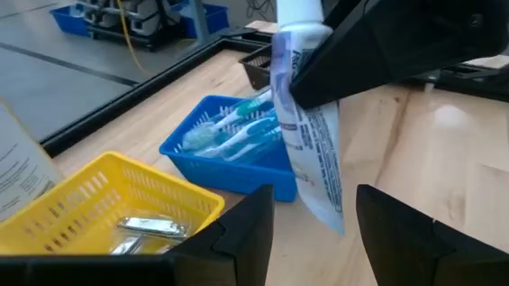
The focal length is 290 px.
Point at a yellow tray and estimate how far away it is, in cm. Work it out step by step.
Pixel: (65, 224)
Edge pixels: (96, 159), (115, 241)
Span in pixels = sqrt((115 - 96)^2 + (241 - 159)^2) = 84 px
True span: about 8.3 cm
Depth = focal length * true span / span in pixels = 290 * 8.3 / 84 = 28.7 cm
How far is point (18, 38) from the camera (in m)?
3.001
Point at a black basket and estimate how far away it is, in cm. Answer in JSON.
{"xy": [255, 61], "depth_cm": 47.8}
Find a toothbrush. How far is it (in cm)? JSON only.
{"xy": [199, 137], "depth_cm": 31.5}
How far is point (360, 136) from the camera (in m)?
0.393
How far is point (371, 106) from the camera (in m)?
0.448
